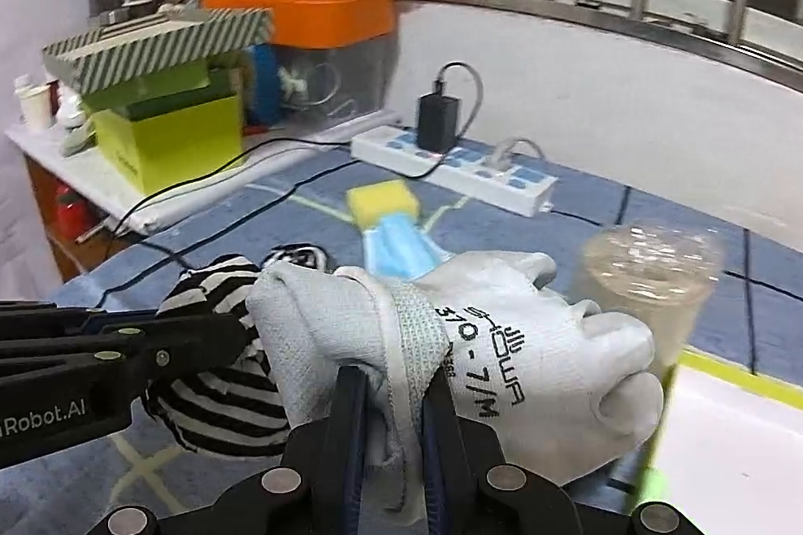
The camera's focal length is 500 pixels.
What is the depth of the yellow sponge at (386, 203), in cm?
47.7
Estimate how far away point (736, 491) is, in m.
0.236
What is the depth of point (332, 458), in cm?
8.5
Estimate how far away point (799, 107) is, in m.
0.464
